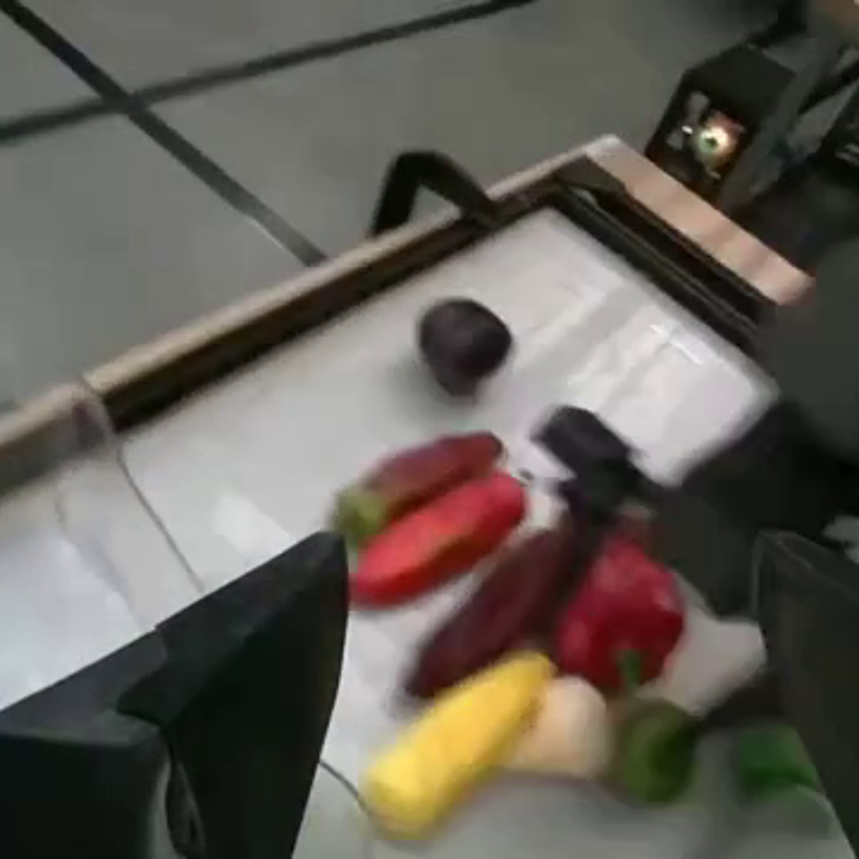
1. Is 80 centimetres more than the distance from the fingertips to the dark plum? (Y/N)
Y
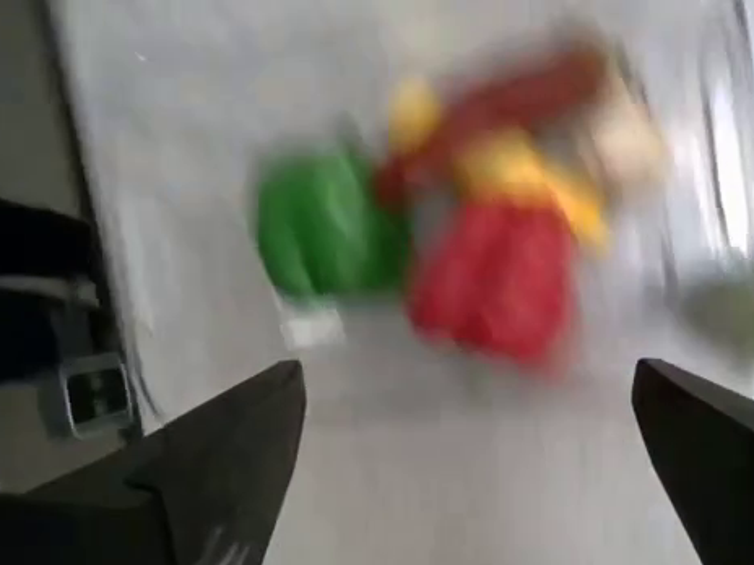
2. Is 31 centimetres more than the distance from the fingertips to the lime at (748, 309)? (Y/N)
Y
